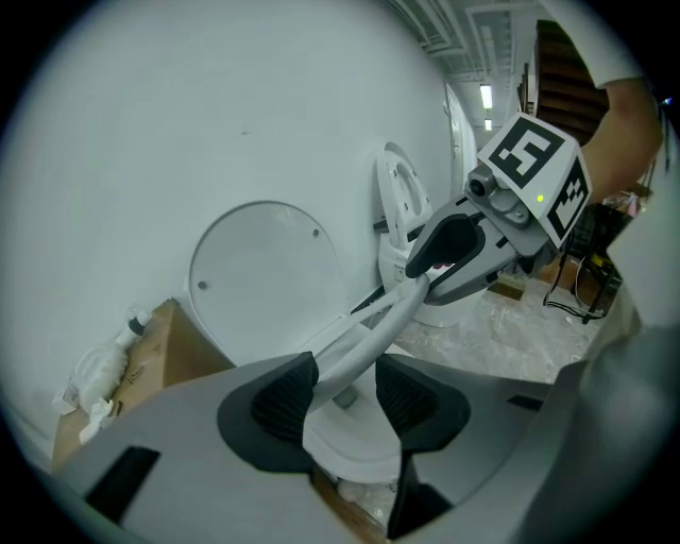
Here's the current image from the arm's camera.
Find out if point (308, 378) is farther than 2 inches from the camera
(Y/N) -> Y
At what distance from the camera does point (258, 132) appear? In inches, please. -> 14.9
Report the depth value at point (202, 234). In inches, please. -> 8.9
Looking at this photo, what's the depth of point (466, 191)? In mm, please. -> 136
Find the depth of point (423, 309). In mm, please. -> 851
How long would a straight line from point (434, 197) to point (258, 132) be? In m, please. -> 1.797
